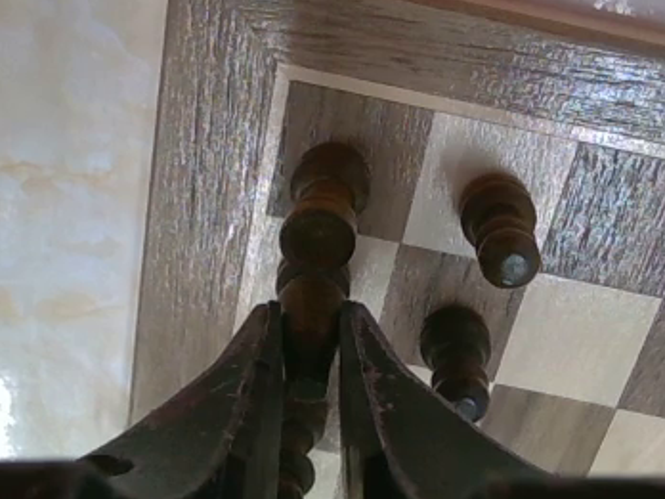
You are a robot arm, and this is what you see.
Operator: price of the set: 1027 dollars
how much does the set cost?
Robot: 1027 dollars
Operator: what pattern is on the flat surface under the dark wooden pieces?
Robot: light and dark checkered squares
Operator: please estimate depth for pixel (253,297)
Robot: Estimated at 0.173m.
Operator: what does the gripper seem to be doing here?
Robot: picking up or placing a chess piece
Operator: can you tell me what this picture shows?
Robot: a close view from above of a gripper at a wooden chessboard with several dark chess pieces on it, next to a pale marbled surface.
